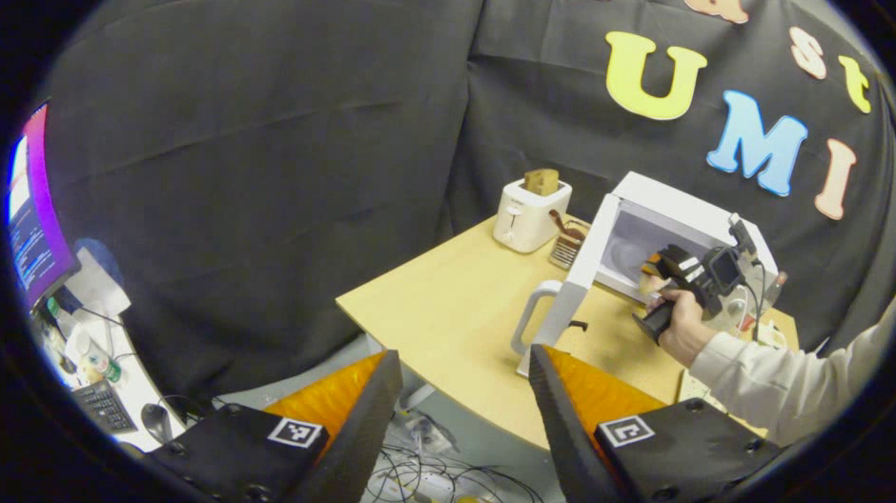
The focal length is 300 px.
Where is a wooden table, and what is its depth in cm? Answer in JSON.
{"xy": [445, 309], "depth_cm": 59.3}
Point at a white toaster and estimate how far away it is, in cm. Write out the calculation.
Location: (530, 213)
Endpoints: (498, 206), (553, 220)
Span in pixels = √((553 - 498)² + (220 - 206)²) = 57 px
Actual span ≈ 15.2 cm
Depth = focal length · actual span / span in pixels = 300 · 15.2 / 57 = 80.0 cm
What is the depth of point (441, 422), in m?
0.945
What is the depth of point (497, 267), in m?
0.751
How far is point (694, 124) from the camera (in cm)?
75.9
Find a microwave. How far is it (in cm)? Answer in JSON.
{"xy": [664, 228], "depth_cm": 54.2}
